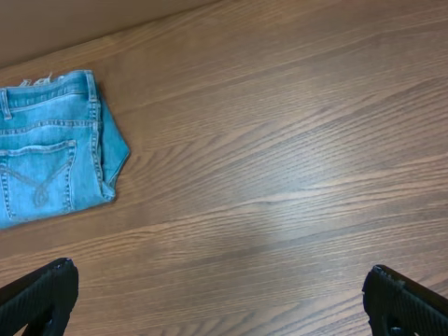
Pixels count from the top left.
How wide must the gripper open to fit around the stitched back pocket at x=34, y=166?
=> 11.6 centimetres
